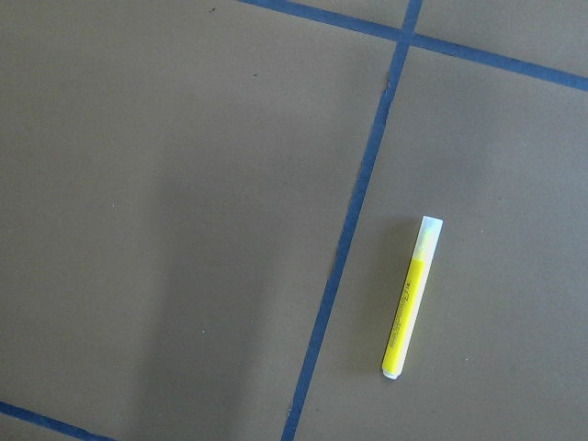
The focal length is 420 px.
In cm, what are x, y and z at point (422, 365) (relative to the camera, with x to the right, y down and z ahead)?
(10.4, 12.0, 34.7)

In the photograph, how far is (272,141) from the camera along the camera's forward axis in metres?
0.351

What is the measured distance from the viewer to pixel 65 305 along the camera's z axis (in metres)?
0.366

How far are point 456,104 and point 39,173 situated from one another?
1.162 ft

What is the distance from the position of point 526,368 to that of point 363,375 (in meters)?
0.131

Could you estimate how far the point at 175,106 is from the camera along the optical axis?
1.167ft

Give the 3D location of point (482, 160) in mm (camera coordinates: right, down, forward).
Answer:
(150, -47, 340)

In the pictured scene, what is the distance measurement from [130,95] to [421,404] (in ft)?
1.158

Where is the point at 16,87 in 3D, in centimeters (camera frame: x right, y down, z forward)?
(-24.0, -11.3, 36.5)

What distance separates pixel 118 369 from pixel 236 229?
0.159m

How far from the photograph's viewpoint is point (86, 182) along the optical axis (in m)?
0.362

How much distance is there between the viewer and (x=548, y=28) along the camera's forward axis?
335mm

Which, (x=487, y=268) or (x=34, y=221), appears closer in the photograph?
(x=487, y=268)

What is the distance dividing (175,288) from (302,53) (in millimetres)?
223

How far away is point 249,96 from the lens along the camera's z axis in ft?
1.153

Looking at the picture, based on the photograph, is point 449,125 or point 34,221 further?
point 34,221

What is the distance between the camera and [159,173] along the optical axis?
1.174 feet

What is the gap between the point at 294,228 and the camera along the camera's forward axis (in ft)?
1.153

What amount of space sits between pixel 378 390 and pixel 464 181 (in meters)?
0.185

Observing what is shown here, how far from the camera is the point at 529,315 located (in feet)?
1.118
